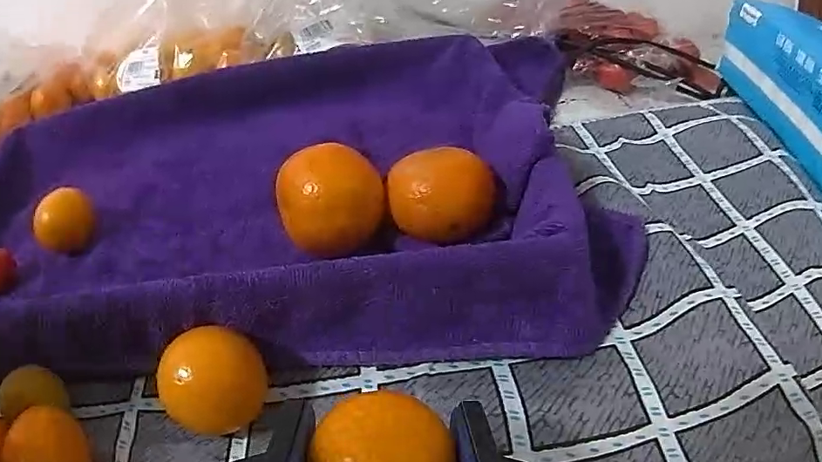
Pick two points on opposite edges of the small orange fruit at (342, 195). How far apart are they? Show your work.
Real span ≈ 3.9 cm
Edges: (280, 216), (381, 183)
Span in the image = √((381 - 280)² + (216 - 183)²) = 106 px
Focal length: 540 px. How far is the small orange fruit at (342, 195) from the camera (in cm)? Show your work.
Depth = focal length × real span / span in the image = 540 × 3.9 / 106 = 19.9 cm
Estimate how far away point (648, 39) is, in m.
0.311
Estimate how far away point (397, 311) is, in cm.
16.0
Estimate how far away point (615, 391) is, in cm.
15.0
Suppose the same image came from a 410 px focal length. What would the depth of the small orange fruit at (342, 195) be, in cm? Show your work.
Depth = focal length × real span / span in the image = 410 × 3.9 / 106 = 15.1 cm
